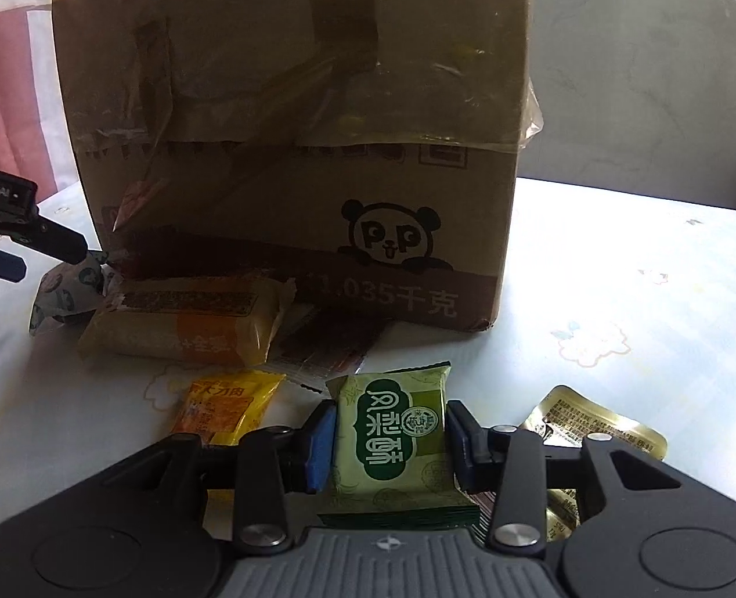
Straight-line distance, the green pastry packet at (x=392, y=438) to the surface at (x=89, y=106), in inches? Answer in JSON.
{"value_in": 10.8}
What's the depth to the cardboard box at (x=299, y=113), in inches? Answer in JSON.
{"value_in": 7.0}
Give me the direct distance from the tabletop at (x=653, y=293) to the cardboard box at (x=299, y=113). In inches, please. Answer in JSON.
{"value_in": 9.4}
